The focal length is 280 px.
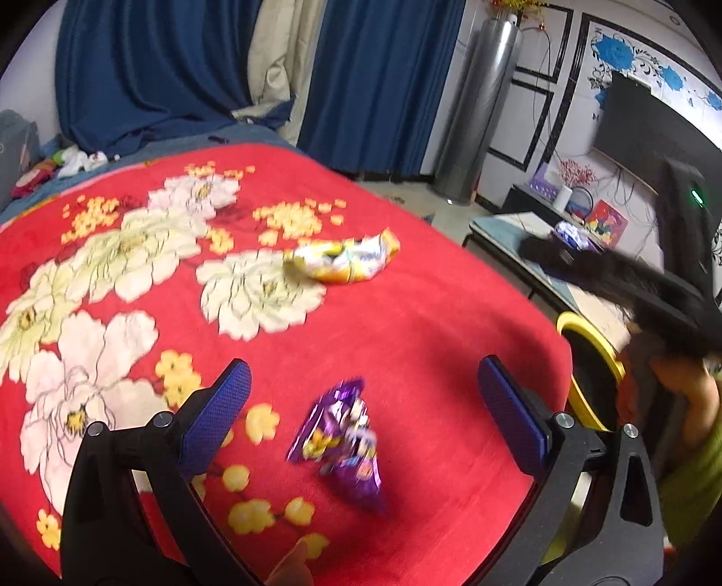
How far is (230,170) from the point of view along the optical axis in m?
0.403

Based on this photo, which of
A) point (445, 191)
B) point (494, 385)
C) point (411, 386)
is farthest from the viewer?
point (445, 191)

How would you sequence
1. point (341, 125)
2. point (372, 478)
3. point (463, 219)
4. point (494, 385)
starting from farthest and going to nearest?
point (463, 219) → point (341, 125) → point (372, 478) → point (494, 385)

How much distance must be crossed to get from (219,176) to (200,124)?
108.8cm

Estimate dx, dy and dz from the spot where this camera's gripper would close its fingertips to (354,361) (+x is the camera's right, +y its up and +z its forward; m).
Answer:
(-0.004, -0.018, 0.061)

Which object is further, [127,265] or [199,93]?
[199,93]

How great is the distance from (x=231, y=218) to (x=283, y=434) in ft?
0.841

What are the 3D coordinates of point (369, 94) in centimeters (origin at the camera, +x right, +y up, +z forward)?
(6.3, 132.2, 157.8)

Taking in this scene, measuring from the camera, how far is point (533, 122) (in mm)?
1700

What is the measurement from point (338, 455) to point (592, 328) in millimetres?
559

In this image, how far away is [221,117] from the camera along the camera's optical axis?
1.158 m

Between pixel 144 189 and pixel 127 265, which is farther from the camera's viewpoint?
pixel 144 189

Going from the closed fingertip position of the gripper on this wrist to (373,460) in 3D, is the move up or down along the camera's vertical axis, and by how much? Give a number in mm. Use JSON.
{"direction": "down", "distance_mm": 53}

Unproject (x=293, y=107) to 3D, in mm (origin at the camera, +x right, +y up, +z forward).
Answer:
(-385, 1032, 1321)

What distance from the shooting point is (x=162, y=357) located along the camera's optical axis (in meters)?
0.147

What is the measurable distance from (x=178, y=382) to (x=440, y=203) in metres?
2.312

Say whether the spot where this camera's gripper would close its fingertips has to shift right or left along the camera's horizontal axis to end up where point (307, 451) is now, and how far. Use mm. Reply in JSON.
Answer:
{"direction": "left", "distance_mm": 28}

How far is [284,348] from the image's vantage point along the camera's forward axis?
18.5 centimetres

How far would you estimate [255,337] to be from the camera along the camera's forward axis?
0.609 feet

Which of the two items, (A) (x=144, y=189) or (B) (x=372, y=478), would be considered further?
(A) (x=144, y=189)

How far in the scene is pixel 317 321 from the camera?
21.4cm

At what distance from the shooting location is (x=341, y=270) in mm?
243

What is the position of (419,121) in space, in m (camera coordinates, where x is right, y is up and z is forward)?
(0.462, 1.300, 1.875)

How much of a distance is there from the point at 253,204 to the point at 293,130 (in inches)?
59.17

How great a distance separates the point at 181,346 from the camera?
0.160 metres

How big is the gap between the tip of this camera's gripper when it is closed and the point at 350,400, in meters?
0.036

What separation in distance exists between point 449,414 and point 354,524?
0.099 meters
